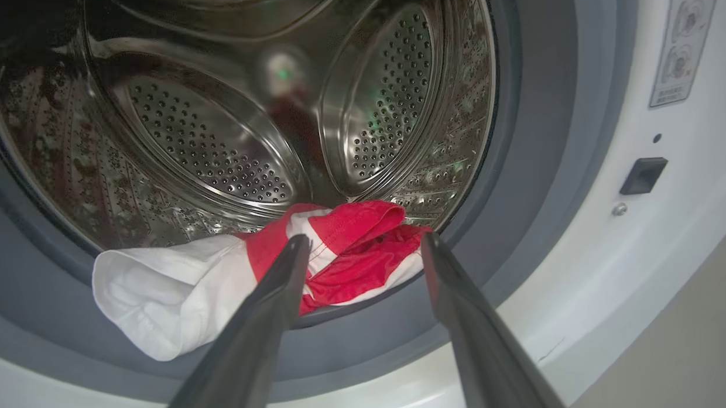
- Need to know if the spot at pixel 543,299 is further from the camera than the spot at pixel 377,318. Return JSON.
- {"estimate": false}
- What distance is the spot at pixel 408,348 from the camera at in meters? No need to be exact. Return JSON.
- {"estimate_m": 0.20}
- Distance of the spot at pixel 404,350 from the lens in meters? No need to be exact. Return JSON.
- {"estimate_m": 0.20}
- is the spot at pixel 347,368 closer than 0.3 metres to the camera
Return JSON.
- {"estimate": true}
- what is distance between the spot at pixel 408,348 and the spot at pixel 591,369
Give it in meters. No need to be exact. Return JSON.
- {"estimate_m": 0.14}
